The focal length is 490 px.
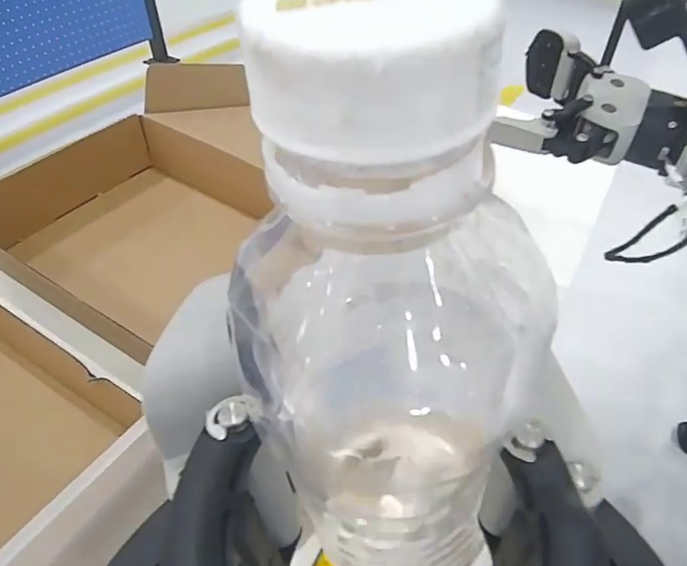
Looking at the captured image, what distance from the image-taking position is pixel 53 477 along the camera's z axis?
34.6 centimetres

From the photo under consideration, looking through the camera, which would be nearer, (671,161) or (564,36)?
(671,161)

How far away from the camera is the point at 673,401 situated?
4.040 ft

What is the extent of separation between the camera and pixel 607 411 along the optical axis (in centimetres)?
121.2

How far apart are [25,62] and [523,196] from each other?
8.233ft

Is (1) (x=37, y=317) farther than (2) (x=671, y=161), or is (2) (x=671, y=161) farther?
(1) (x=37, y=317)

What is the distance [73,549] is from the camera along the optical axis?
0.248 metres

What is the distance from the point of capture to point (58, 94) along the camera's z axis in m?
2.491

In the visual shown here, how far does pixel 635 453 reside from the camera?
3.668 feet

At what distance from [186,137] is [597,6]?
454.6 cm

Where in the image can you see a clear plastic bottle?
[395, 350]

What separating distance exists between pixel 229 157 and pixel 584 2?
4.560 m

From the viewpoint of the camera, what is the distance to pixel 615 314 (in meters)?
1.472

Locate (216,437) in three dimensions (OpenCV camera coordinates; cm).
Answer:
(-2.5, 3.1, 9.7)

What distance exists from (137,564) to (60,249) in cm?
50.3

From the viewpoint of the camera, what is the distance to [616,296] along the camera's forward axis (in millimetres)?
1531

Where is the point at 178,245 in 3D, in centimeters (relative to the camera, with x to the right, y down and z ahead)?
(-16.8, -3.8, 52.0)

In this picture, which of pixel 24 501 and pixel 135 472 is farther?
pixel 24 501
